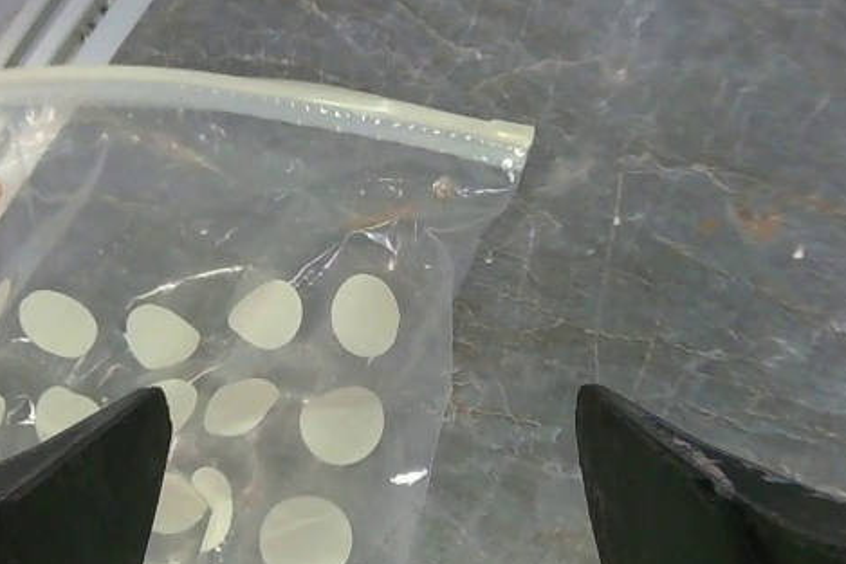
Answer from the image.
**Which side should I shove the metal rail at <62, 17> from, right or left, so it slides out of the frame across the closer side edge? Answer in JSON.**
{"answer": "right"}

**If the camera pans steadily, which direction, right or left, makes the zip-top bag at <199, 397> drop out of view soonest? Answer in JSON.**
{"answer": "right"}

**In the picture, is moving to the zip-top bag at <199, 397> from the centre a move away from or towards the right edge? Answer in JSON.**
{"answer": "away from"}

